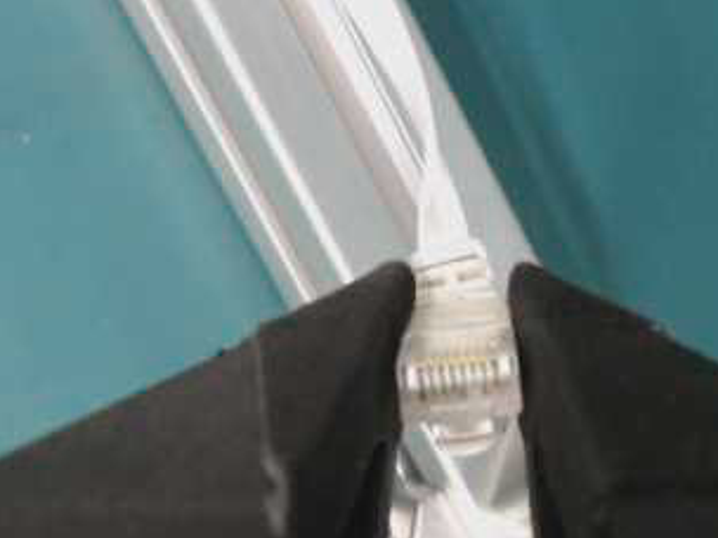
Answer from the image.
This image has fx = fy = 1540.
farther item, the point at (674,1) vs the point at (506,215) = The point at (674,1).
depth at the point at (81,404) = 22.8 cm.
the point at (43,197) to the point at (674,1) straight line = 11.7 cm.
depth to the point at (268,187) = 22.5 cm.
